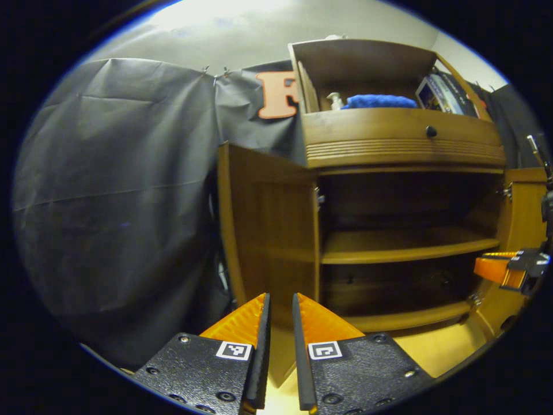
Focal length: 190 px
Give an estimate of the distance between the spot at pixel (175,262) and the spot at pixel (410,212). Give it in centimeters. No need to be exact. Answer in a sentence. -> distance from the spot at pixel (175,262) to the spot at pixel (410,212) is roughly 85 cm
Measure the straight-line distance from the spot at pixel (207,87) to the spot at pixel (317,310). Give it in centimeters. No need to be exact. Answer in a sentence. -> As the crow flies, the spot at pixel (207,87) to the spot at pixel (317,310) is 103 cm.
How far would I have to move to get from the spot at pixel (151,177) to the spot at pixel (367,159) in a straight line? Give it in centimeters. No need to be exact. Answer in a sentence. -> As the crow flies, the spot at pixel (151,177) to the spot at pixel (367,159) is 55 cm.
Looking at this photo, is the spot at pixel (207,87) farther from the camera than the spot at pixel (169,102)? -> yes
